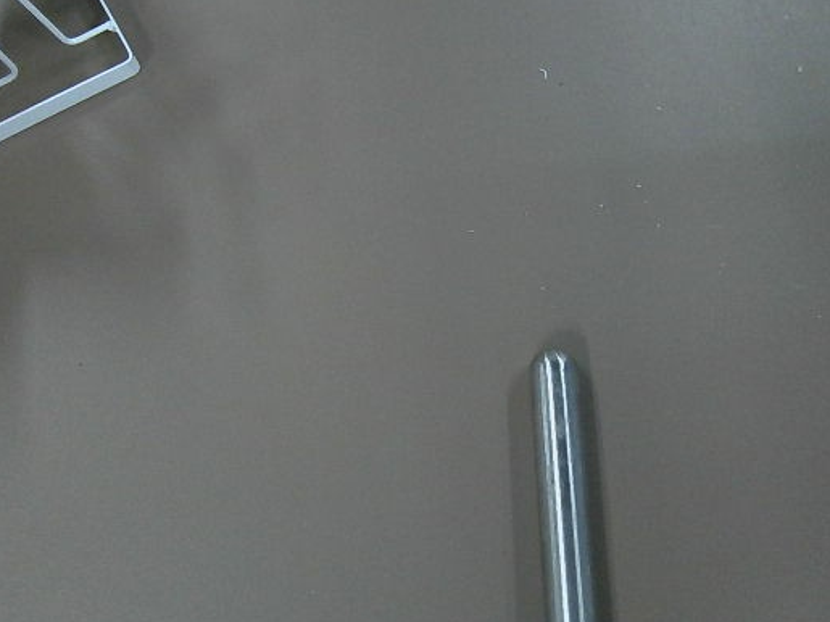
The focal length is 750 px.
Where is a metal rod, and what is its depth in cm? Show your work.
Pixel: (556, 377)
Opposite edges: (540, 491), (585, 488)
Size in the image = sqrt((585 - 540)**2 + (491 - 488)**2) = 45 px
True size ~ 2.2 cm
Distance = focal length * true size / size in the image = 750 * 2.2 / 45 = 36.7 cm
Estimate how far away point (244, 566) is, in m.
0.358
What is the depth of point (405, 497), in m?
0.371
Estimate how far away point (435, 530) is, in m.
0.368
